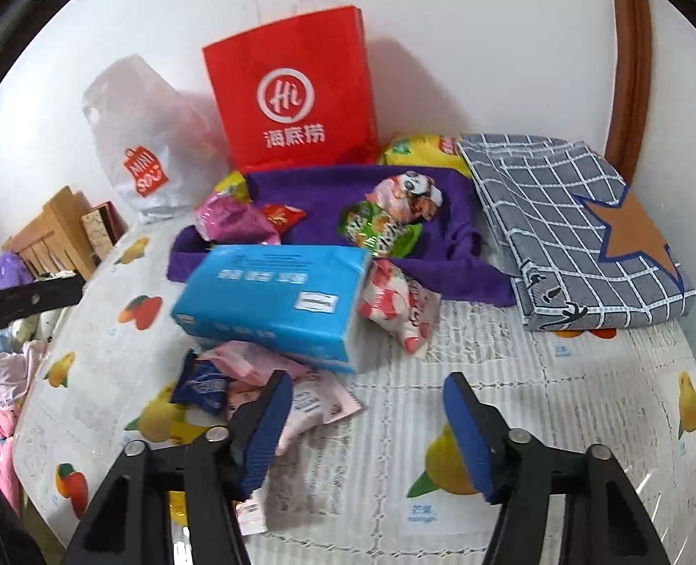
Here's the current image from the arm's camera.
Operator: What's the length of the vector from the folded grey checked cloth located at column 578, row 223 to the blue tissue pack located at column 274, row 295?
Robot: 0.344 meters
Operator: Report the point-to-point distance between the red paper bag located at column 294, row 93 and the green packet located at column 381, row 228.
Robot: 0.247 meters
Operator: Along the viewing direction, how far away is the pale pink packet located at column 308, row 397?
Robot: 0.187 meters
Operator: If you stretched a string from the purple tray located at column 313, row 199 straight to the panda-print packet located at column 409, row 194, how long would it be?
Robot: 0.155 meters
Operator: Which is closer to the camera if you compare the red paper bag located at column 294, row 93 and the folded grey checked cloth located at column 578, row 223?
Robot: the folded grey checked cloth
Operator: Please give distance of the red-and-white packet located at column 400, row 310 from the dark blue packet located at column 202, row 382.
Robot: 0.162 meters
